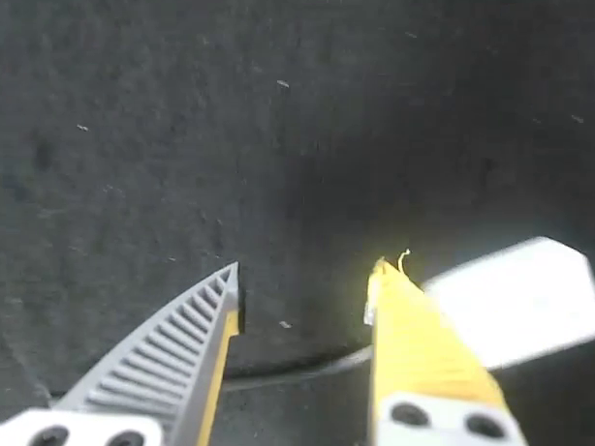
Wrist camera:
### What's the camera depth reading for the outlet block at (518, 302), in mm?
The image puts the outlet block at (518, 302) at a depth of 152 mm.

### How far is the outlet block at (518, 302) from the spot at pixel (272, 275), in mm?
Measured point to point, the outlet block at (518, 302) and the spot at pixel (272, 275) are 85 mm apart.

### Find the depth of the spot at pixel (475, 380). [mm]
The spot at pixel (475, 380) appears at a camera distance of 82 mm.

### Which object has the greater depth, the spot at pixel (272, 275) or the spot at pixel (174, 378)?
Of the spot at pixel (272, 275) and the spot at pixel (174, 378), the more remote from the camera is the spot at pixel (272, 275).

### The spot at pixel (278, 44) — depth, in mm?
The distance from the camera to the spot at pixel (278, 44) is 147 mm.

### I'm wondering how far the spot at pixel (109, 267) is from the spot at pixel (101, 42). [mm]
The 3D distance between the spot at pixel (101, 42) and the spot at pixel (109, 267) comes to 78 mm.

